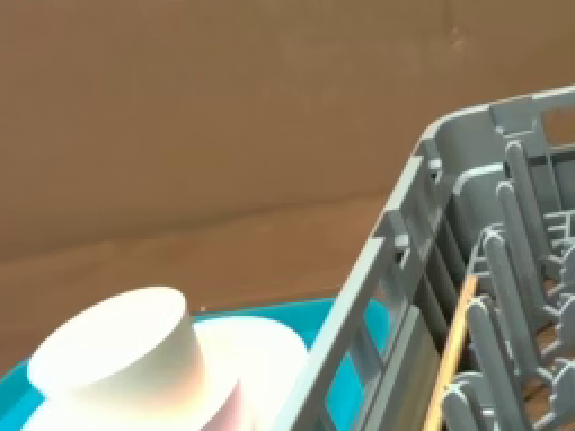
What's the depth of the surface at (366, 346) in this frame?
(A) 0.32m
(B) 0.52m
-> (A) 0.32m
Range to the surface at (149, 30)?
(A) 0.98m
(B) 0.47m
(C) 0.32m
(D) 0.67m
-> (D) 0.67m
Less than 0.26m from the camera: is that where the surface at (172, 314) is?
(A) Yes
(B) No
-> (B) No
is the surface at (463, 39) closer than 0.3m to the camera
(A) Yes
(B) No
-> (B) No
